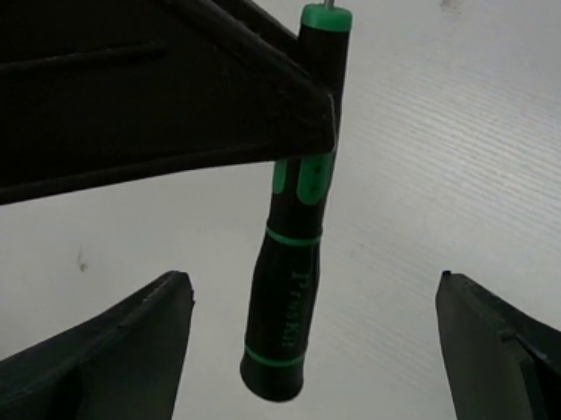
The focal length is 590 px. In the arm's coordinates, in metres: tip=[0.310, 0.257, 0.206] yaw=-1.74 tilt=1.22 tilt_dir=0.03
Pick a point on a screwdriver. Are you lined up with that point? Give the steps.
Screwdriver: pixel (292, 295)
Where the gripper would land, going straight down: (311, 284)
Gap right in the picture: about 0.001 m
Gap up in the picture: about -0.005 m
Picture right, in the arm's axes = (cos(yaw), sin(yaw)) = (cos(-1.74), sin(-1.74)) = (-0.168, -0.986)
Picture up, in the arm's axes = (-sin(yaw), cos(yaw)) = (0.986, -0.168)
Move = gap right * picture right + gap up * picture up = 0.001 * (-0.168, -0.986) + (-0.005) * (0.986, -0.168) = (-0.005, 0.000) m
Goal = tip + move = (0.310, 0.257) + (-0.005, 0.000) = (0.305, 0.257) m
Distance to move = sqrt((-0.005)^2 + 0.000^2) = 0.005 m
Lined up (within 0.02 m)? 0.005 < 0.02, so yes
